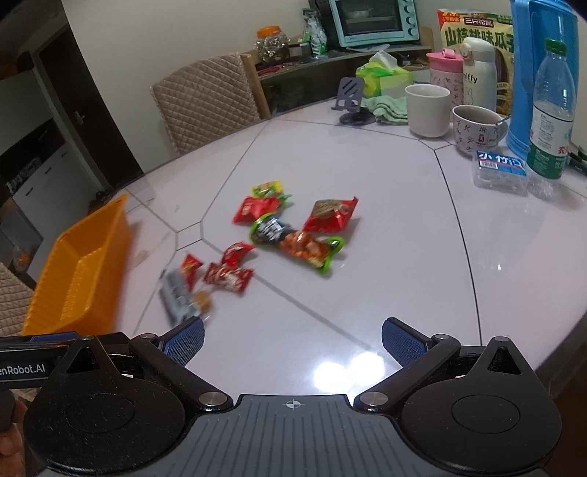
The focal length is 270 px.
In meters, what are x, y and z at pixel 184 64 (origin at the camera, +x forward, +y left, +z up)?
(1.071, 0.557, 0.964)

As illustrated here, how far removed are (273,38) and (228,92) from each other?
0.342 metres

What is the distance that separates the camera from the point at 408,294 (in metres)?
0.249

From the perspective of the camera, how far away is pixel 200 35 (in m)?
0.985

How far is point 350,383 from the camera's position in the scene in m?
0.209

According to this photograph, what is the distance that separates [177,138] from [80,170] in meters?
2.264

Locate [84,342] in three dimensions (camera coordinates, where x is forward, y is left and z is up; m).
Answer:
(0.070, 0.071, -0.030)

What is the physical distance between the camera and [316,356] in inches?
9.18

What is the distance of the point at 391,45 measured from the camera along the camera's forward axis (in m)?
0.977

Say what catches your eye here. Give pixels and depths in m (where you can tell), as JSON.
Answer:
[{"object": "long green-edged packet", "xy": [297, 243], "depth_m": 0.294}, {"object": "quilted chair", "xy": [206, 98], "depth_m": 1.051}, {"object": "white mug", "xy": [427, 109], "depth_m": 0.379}, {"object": "patterned cup", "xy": [475, 128], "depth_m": 0.311}, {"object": "red square packet", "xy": [253, 211], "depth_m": 0.357}, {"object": "water bottle", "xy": [550, 113]}]

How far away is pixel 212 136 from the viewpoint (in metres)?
1.165

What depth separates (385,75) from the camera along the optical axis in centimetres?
51.1

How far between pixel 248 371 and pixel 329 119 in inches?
21.31

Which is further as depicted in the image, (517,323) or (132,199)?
(132,199)

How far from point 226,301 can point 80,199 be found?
3.014 m

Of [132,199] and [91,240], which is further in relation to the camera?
[132,199]

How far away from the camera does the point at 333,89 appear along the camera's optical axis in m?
1.346

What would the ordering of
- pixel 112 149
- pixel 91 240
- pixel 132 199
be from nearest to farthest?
pixel 91 240 < pixel 132 199 < pixel 112 149
